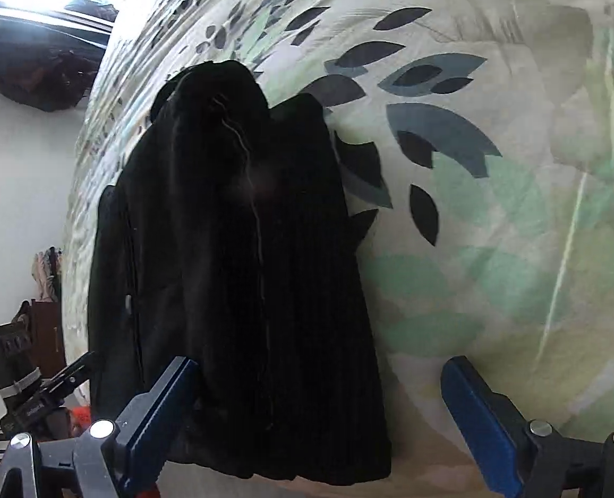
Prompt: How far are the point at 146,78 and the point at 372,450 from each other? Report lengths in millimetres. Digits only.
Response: 566

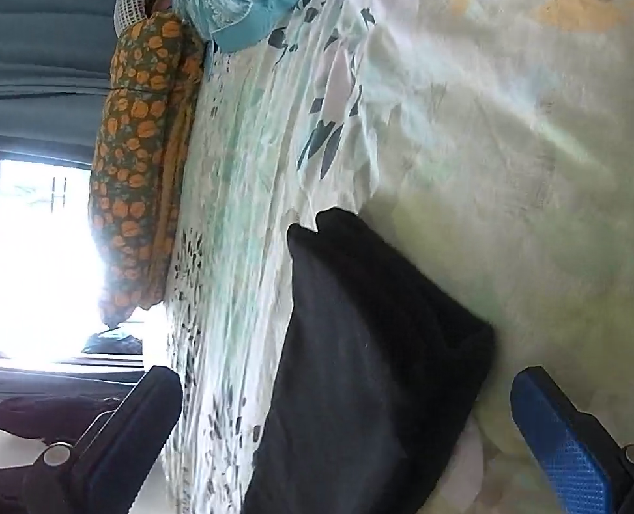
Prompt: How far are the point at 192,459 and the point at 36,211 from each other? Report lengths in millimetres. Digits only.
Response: 2755

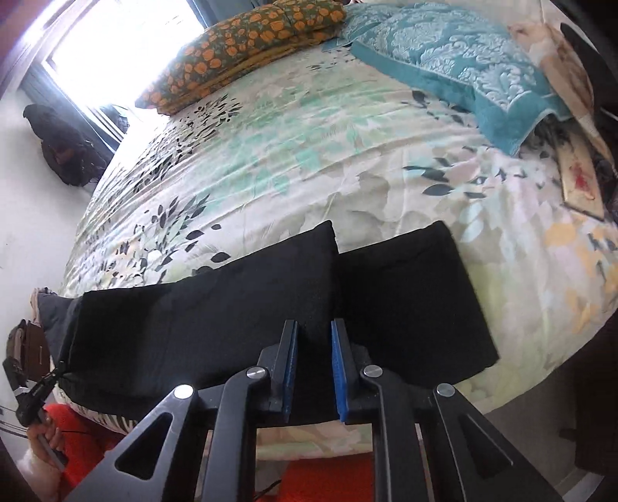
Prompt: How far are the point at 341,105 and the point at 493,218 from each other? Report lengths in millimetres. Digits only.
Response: 337

